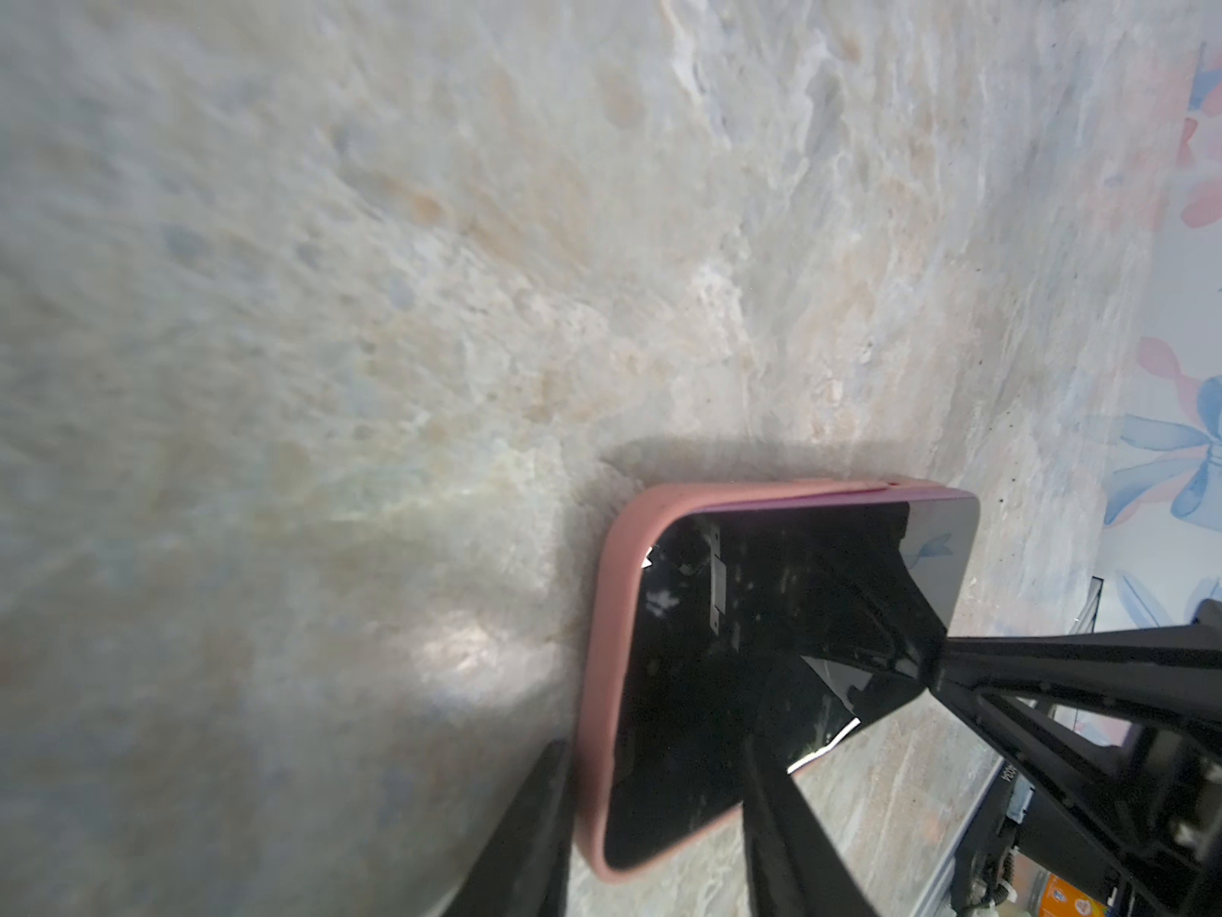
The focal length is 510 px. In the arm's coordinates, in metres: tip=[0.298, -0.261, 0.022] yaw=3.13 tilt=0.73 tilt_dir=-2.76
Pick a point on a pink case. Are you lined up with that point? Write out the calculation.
Pink case: pixel (599, 636)
Where the gripper would land, going straight down: (647, 761)
Offset right in the image ≈ -0.006 m
Offset up in the image ≈ 0.024 m
Image right, in the arm's axes = (cos(yaw), sin(yaw)) = (cos(3.13), sin(3.13)) = (-1.000, 0.012)
Image up, in the arm's axes = (-sin(yaw), cos(yaw)) = (-0.012, -1.000)
Move = offset right × image right + offset up × image up = -0.006 × (-1.000, 0.012) + 0.024 × (-0.012, -1.000) = (0.006, -0.024) m
Goal = tip + move = (0.298, -0.261) + (0.006, -0.024) = (0.304, -0.285) m
Distance to move = √(0.006² + (-0.024)²) = 0.025 m
Lined up (within 0.02 m)? 0.025 ≥ 0.02, so no
